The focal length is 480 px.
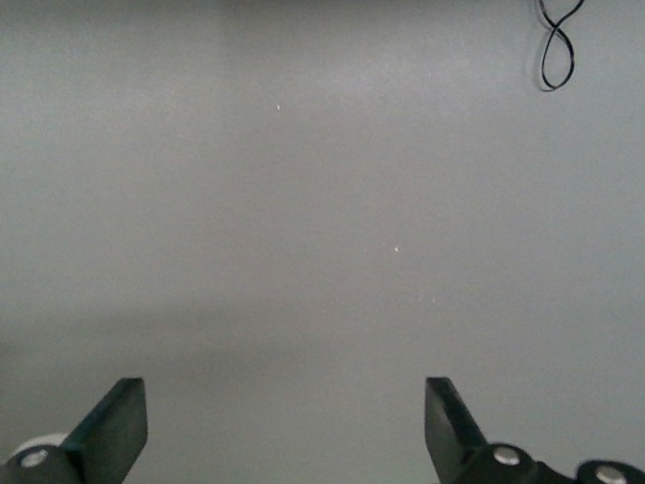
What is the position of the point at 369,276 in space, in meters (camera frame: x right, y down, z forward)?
(0.062, 0.045, 0.636)

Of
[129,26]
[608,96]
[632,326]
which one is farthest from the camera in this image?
[632,326]

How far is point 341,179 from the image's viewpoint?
0.610m

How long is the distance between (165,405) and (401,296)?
0.360 m

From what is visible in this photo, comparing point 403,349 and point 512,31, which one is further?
point 403,349

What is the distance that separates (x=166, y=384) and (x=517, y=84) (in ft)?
1.996

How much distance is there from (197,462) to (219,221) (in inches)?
13.75

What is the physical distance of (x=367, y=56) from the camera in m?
0.582

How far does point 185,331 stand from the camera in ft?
2.105

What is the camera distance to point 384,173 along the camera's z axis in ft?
2.003

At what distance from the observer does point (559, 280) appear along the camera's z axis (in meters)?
0.646

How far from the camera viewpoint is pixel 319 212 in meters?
0.617

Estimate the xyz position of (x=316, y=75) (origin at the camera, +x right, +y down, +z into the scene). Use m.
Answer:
(-0.007, -0.207, 0.585)

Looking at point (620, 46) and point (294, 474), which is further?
point (294, 474)

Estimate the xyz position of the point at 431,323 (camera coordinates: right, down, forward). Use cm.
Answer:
(14.6, 10.9, 65.1)

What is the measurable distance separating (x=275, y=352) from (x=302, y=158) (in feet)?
0.867

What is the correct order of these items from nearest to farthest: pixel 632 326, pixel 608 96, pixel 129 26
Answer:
1. pixel 129 26
2. pixel 608 96
3. pixel 632 326

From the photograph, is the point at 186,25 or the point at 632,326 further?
the point at 632,326

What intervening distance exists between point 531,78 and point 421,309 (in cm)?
32.6

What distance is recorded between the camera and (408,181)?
2.013 feet

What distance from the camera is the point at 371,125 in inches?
23.56

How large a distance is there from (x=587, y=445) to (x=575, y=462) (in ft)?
0.102

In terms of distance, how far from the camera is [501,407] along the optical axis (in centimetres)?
67.8
